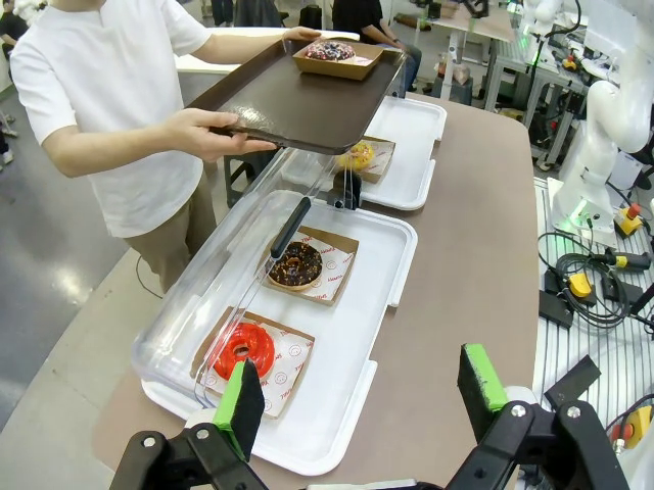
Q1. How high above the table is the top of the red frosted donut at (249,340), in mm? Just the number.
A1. 39

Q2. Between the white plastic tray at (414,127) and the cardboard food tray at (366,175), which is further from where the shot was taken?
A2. white plastic tray

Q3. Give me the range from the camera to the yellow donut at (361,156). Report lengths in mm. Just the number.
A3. 790

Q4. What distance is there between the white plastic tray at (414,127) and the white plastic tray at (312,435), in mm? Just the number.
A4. 773

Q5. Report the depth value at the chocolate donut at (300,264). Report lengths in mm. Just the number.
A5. 599

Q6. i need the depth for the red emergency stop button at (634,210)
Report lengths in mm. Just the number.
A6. 827

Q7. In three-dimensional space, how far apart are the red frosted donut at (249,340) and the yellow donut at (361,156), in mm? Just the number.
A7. 475

